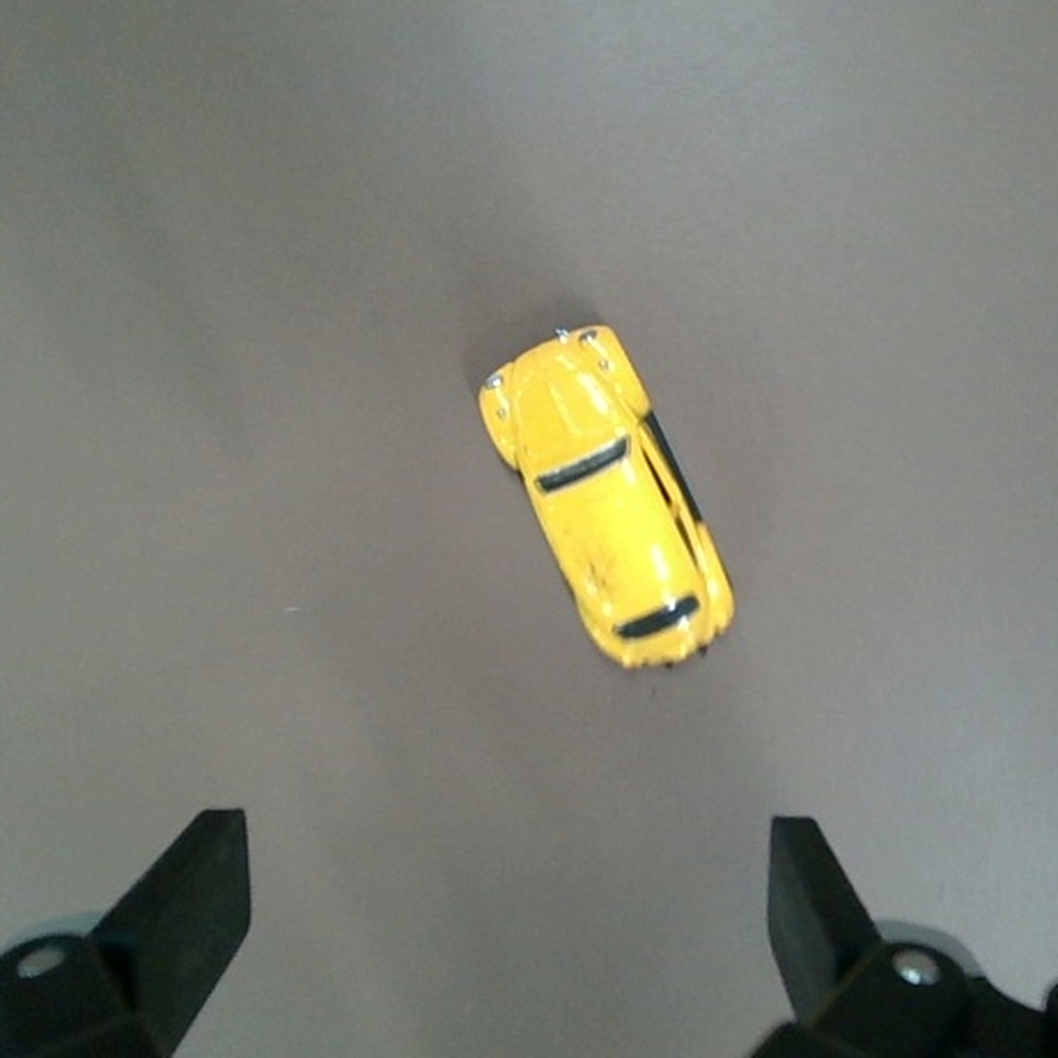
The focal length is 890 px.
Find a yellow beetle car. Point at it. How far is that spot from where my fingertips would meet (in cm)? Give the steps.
Where the fingertips would meet: at (516, 834), depth ≈ 16.4 cm
Yellow beetle car: at (607, 496), depth ≈ 25.2 cm
Ahead = object depth - fingertip depth = 25.2 - 16.4 = 8.8 cm
Right of the fingertips ≈ 2.0 cm
Down from the fingertips ≈ -6.4 cm
Straight-line distance = √(ahead² + right² + down²) = √(8.8² + 2.0² + (-6.4)²) = 11.1 cm
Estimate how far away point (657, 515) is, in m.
0.253
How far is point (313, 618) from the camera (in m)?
0.305
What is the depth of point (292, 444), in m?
0.295
